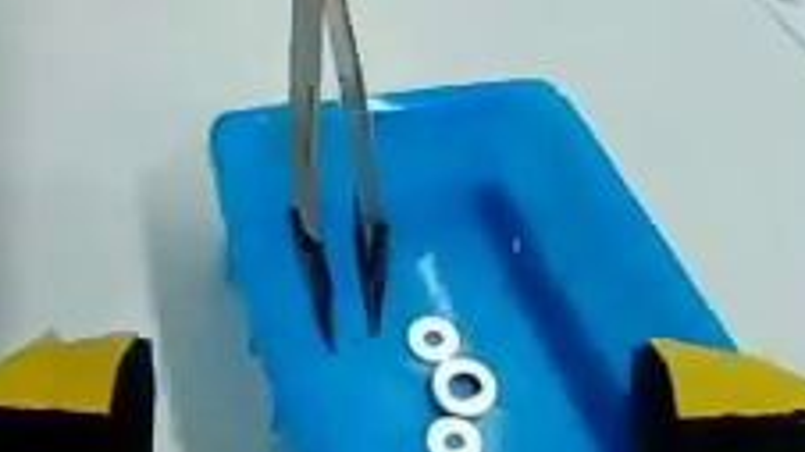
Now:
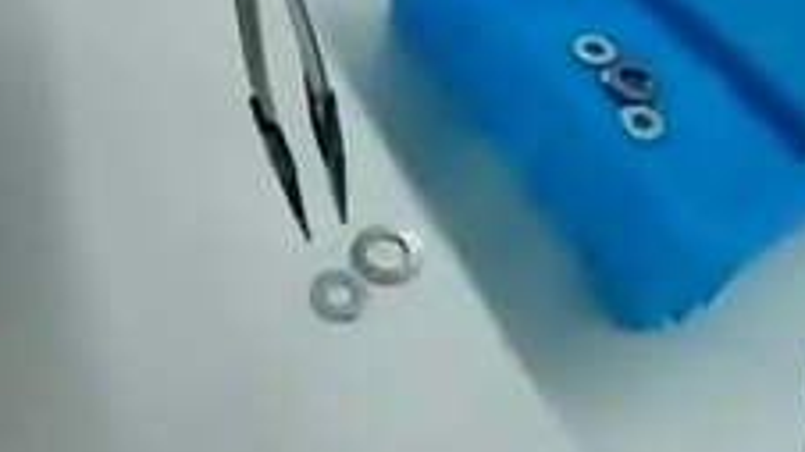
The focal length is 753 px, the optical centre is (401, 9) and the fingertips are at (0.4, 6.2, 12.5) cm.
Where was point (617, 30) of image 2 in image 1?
[470, 318]
